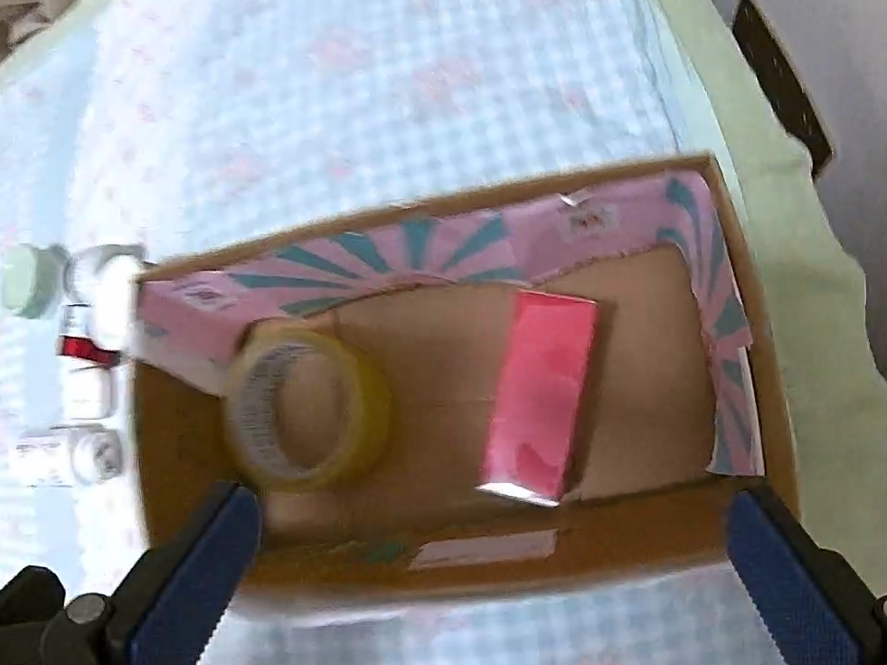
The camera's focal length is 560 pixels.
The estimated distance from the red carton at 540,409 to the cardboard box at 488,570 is 8.4 cm.
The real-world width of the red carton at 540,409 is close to 4.4 cm.
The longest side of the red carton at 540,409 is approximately 10.4 cm.
